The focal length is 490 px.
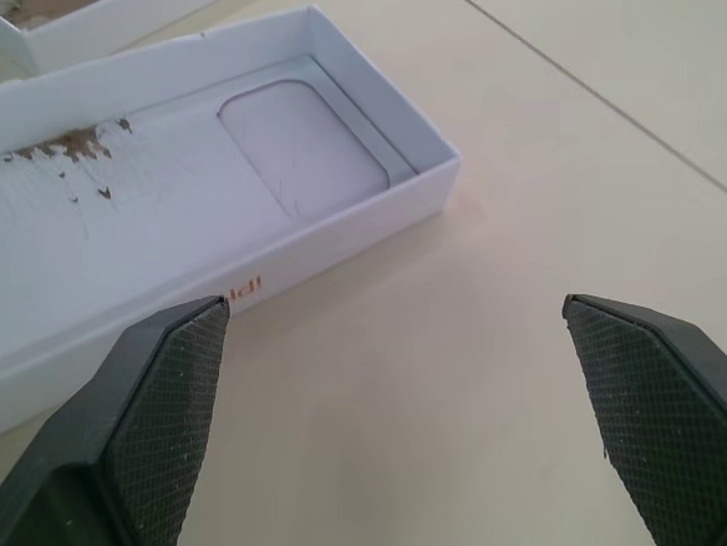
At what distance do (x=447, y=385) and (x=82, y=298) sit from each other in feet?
0.41

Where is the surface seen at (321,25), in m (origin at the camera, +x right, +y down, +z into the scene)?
(-0.019, -0.113, 0.224)

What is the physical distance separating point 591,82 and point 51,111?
0.25 metres

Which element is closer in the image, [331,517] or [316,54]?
[331,517]

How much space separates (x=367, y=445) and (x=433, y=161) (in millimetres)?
113

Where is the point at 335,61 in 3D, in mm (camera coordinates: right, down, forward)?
(-13, -98, 229)

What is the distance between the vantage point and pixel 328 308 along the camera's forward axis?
171mm

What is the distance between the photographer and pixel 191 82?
219 mm

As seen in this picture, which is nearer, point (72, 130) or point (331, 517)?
point (331, 517)

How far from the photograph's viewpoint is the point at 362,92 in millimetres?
222

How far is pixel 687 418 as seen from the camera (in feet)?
0.22

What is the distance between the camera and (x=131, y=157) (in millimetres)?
199

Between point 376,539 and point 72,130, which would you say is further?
point 72,130

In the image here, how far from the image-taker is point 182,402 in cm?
7.5

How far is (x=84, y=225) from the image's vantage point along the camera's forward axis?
0.18 metres

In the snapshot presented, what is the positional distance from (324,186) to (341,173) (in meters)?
0.01

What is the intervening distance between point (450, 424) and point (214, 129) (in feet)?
0.51

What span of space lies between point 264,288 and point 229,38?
12.0cm

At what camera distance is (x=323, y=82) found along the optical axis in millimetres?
237

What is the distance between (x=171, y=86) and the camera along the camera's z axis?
214 mm

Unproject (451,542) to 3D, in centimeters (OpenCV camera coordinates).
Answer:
(2.4, 7.4, 13.3)
